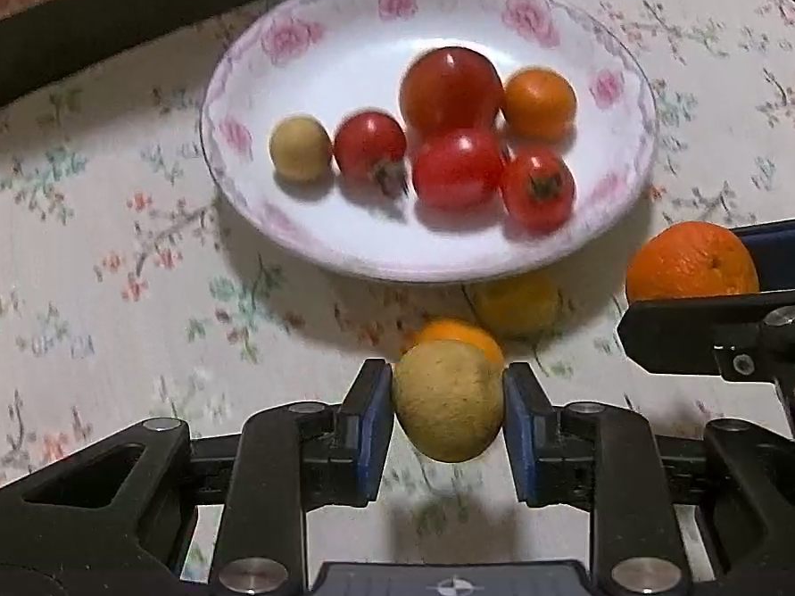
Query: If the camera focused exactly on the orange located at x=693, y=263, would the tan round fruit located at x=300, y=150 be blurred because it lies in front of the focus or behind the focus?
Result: behind the focus
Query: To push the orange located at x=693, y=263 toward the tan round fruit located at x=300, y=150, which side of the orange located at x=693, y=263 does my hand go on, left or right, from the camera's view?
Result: right
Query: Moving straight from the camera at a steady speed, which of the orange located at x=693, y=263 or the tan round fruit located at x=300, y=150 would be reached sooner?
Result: the orange
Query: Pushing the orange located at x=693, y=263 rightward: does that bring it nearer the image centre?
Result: no
